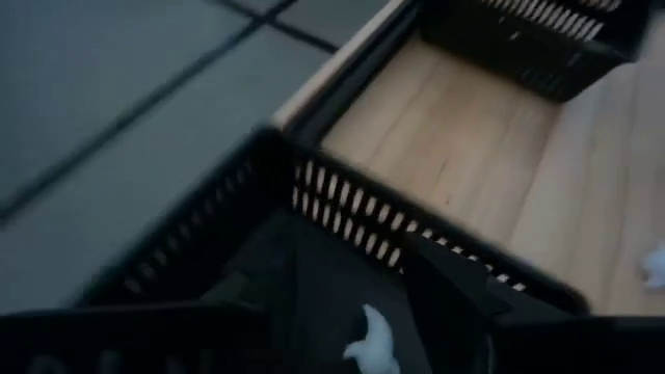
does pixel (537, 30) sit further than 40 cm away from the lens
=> no
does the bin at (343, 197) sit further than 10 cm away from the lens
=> yes
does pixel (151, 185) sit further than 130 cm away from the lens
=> no
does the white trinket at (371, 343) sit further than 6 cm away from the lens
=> yes
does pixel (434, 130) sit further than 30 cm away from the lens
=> no
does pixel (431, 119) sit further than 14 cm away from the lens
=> yes
